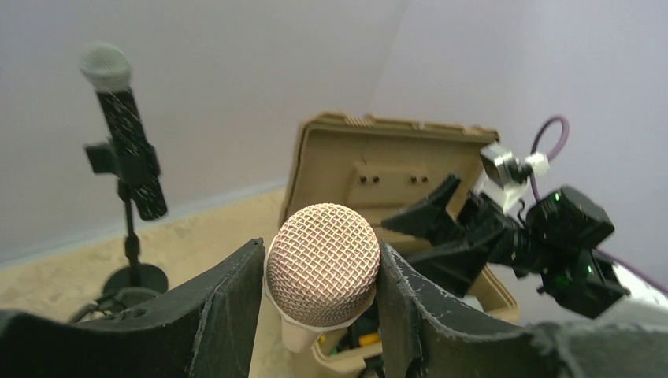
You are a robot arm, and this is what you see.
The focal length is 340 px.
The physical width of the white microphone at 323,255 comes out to 1.9 in.
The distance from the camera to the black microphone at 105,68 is 14.9 in.
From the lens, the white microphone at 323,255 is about 4.7 in away.
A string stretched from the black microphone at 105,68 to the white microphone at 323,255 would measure 15.7 in.
